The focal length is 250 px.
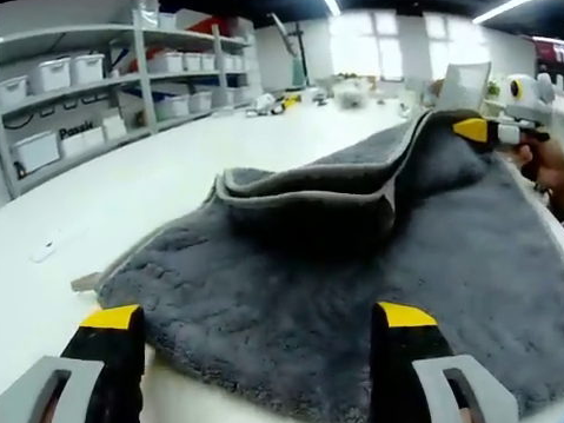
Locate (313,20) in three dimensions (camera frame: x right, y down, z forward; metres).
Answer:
(0.922, -4.590, 4.761)

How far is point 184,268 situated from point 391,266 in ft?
0.42

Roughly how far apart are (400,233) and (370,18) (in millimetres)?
6536

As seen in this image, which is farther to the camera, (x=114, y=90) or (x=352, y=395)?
(x=114, y=90)

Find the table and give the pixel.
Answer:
(15, 270)

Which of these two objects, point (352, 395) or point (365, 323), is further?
point (365, 323)

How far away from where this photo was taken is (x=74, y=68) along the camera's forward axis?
1.22m

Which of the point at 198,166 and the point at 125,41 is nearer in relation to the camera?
the point at 198,166

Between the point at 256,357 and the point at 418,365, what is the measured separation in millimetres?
67

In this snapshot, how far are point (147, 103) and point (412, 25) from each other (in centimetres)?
600.7

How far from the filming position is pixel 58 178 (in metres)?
0.55

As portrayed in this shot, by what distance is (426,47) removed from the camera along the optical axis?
427.2cm

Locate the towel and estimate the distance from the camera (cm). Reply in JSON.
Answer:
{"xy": [344, 270], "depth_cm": 14.9}

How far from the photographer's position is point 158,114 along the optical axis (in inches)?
107.50

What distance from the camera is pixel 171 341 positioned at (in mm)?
97

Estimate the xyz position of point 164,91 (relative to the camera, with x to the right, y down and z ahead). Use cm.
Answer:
(-165.0, -171.3, 298.0)

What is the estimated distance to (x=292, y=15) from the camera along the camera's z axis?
14.827 feet

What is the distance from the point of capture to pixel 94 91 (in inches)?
75.10

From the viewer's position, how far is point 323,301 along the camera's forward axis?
12.8 centimetres
